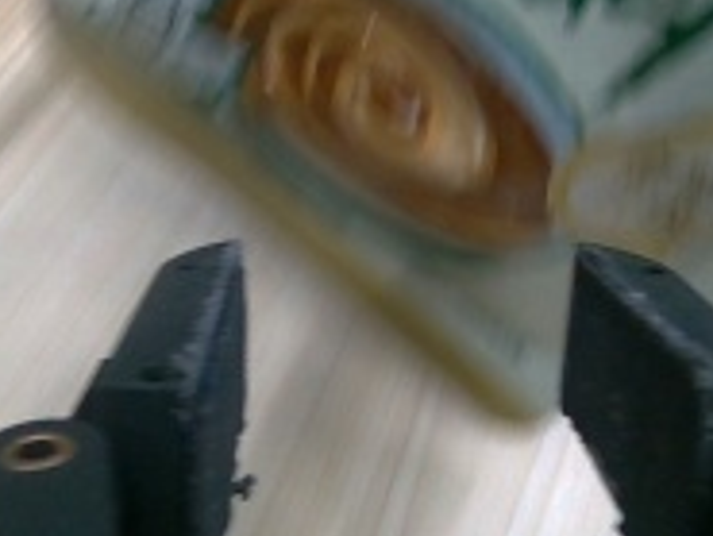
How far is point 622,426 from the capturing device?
3.57 inches

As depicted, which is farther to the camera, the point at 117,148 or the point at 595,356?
the point at 117,148

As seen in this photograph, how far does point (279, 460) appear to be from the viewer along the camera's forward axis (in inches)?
6.64

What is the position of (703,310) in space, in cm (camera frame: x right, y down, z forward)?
(3.6, 0.4, 8.8)

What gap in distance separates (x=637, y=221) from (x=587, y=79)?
2.6 centimetres

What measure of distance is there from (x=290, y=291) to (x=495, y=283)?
0.157 feet

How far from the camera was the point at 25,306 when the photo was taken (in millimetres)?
175

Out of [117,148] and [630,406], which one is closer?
[630,406]

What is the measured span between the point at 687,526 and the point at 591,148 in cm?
7.6

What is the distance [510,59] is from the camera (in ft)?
0.445

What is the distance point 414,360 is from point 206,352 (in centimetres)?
10.8

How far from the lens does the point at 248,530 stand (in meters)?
0.161

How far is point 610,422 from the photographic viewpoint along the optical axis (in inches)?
3.69

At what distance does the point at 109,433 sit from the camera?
0.073m

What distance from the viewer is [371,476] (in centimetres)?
17.0

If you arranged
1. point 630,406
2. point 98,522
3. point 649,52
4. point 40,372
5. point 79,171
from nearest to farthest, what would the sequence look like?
1. point 98,522
2. point 630,406
3. point 649,52
4. point 40,372
5. point 79,171

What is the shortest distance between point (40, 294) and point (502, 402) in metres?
0.101

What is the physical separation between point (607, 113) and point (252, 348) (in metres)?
0.087

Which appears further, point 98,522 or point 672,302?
point 672,302

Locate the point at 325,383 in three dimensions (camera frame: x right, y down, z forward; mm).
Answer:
(-7, 25, 178)

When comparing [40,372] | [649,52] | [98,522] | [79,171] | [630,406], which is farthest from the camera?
[79,171]

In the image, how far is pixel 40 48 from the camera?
0.687ft

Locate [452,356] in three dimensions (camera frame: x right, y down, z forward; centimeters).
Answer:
(2.0, 1.9, 17.9)
